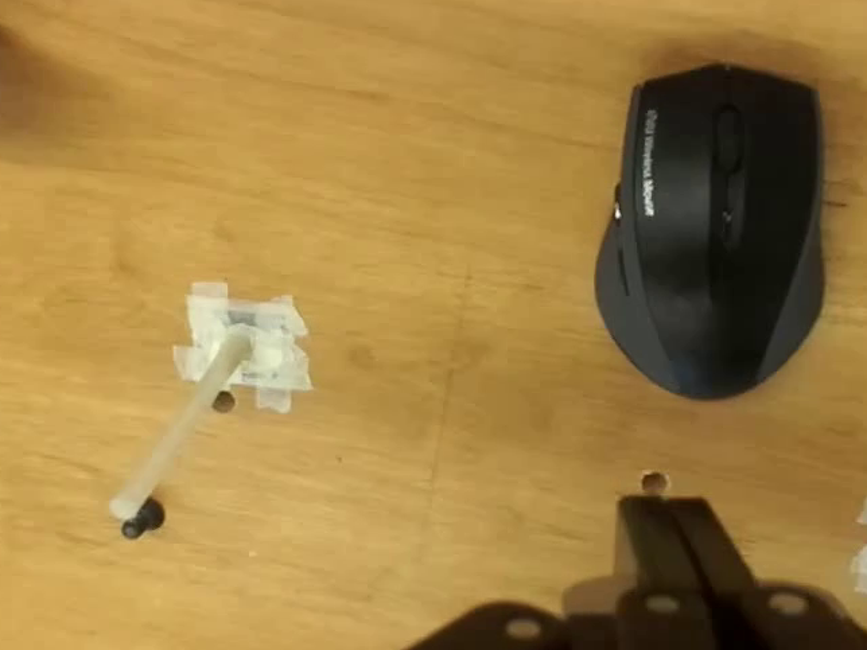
Question: Report the longest visible dimension of the mouse seen at (711, 246). Answer in a sentence.
Answer: The maximum extent of the mouse seen at (711, 246) is roughly 10.3 cm.

